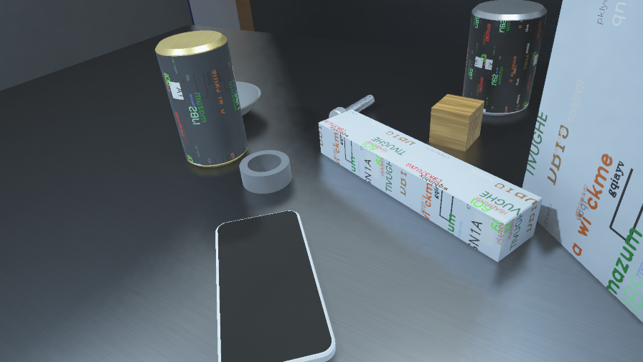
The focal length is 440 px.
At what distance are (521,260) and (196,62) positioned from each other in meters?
0.307

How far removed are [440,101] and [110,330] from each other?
1.158ft

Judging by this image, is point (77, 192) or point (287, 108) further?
point (287, 108)

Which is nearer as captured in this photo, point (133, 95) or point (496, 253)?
point (496, 253)

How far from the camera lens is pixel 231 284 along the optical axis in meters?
0.299

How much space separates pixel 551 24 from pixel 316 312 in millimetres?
769

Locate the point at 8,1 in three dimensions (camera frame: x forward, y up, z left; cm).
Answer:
(67.9, 27.8, 48.6)

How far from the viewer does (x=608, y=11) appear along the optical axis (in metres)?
0.242

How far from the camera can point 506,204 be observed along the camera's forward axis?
30.4 centimetres

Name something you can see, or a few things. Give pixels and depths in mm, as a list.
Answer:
- can (203,96): 402 mm
- box (433,183): 332 mm
- phone (269,293): 290 mm

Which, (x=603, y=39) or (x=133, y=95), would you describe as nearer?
(x=603, y=39)

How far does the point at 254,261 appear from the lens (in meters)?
0.317

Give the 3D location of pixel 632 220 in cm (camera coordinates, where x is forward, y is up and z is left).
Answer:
(25.2, -2.3, -17.9)

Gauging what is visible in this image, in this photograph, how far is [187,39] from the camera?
0.404m

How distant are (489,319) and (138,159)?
1.250 ft

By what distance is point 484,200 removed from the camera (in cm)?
31.0

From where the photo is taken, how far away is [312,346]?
254 millimetres

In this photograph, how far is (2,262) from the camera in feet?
1.147
